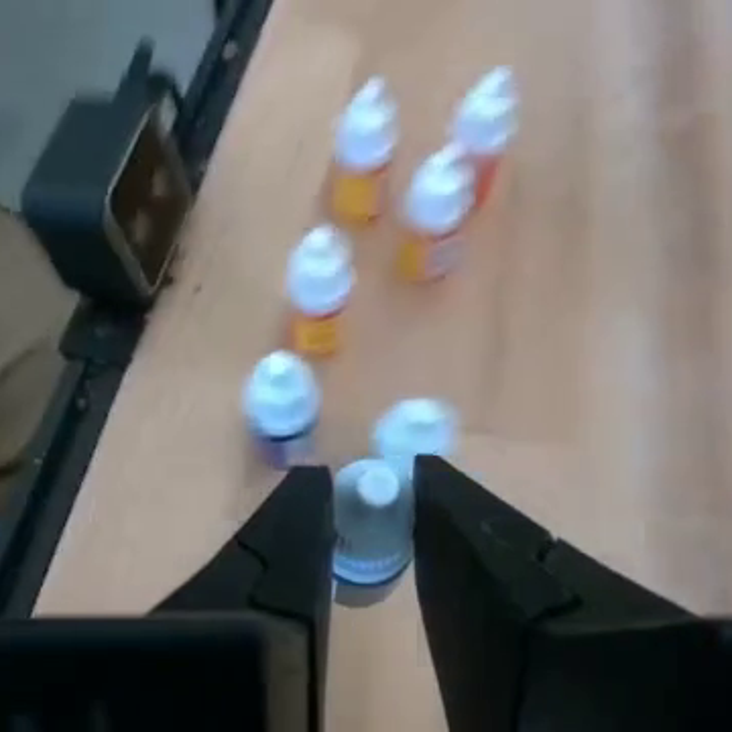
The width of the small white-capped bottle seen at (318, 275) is 1.8cm.
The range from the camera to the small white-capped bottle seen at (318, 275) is 17.7cm.
